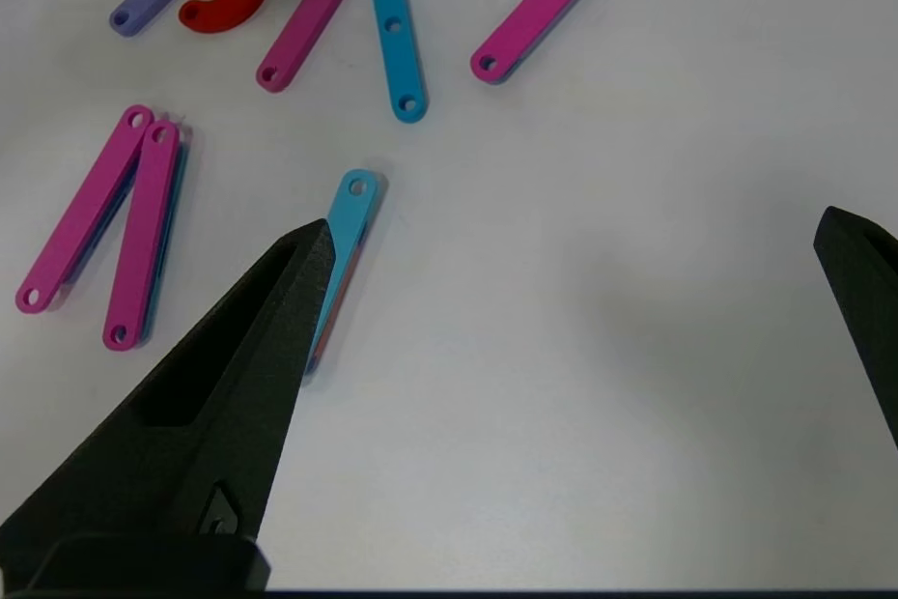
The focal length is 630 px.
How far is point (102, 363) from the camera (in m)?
0.337
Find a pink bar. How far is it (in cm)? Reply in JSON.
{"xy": [70, 240], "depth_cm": 34.4}
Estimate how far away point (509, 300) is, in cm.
31.3
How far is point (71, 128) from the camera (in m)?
0.376
